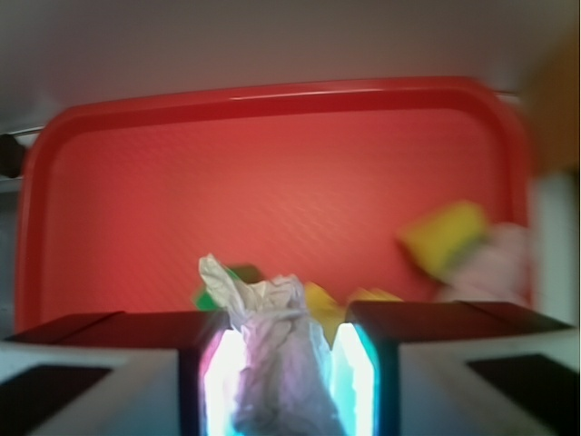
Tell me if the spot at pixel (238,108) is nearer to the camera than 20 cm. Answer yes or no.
No
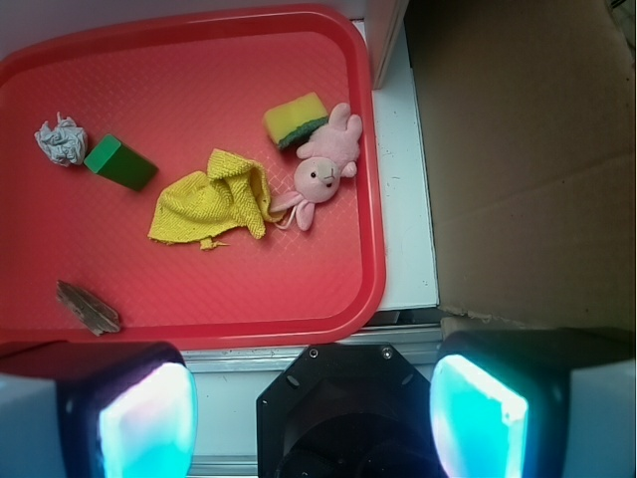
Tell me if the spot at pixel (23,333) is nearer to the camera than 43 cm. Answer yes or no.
Yes
